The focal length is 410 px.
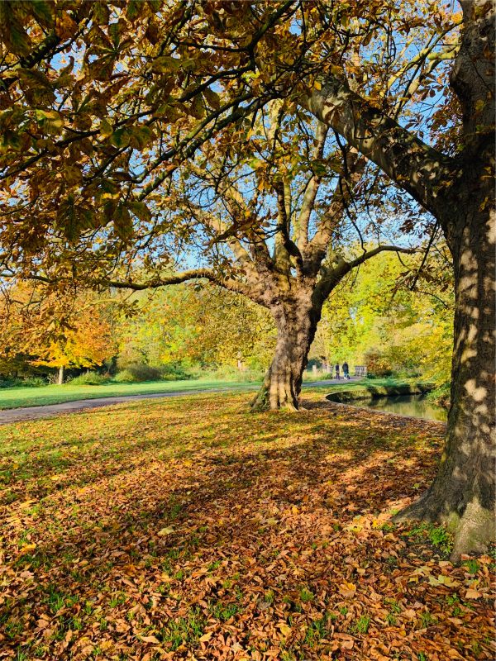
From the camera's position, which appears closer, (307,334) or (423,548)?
(423,548)

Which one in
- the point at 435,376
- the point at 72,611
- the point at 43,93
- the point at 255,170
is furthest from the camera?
the point at 435,376

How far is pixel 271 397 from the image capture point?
42.3ft

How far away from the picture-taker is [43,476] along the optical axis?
22.1 ft

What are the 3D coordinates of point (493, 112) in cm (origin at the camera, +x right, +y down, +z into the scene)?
(222, -197, 369)

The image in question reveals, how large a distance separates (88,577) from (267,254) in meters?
9.99

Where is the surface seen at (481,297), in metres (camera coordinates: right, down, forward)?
(2.09, -0.29, 3.65)

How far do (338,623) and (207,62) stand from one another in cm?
377

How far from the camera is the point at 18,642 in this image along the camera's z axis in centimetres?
285

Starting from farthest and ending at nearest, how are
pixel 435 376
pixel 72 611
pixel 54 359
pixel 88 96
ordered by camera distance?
1. pixel 54 359
2. pixel 435 376
3. pixel 72 611
4. pixel 88 96

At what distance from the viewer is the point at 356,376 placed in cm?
4738

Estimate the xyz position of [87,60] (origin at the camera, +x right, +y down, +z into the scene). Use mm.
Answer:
(-972, -1632, 2471)

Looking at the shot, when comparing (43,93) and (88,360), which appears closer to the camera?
(43,93)

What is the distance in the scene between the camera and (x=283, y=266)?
1259 cm

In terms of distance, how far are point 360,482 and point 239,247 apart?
9244mm

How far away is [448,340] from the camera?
14.1 metres

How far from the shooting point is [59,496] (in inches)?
226

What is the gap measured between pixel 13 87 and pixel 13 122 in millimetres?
1807

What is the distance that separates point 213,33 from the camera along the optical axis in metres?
2.74

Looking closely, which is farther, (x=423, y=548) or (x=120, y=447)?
(x=120, y=447)

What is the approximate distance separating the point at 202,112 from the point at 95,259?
3.25 meters

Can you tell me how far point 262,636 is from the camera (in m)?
2.75

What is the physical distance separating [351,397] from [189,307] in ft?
33.2
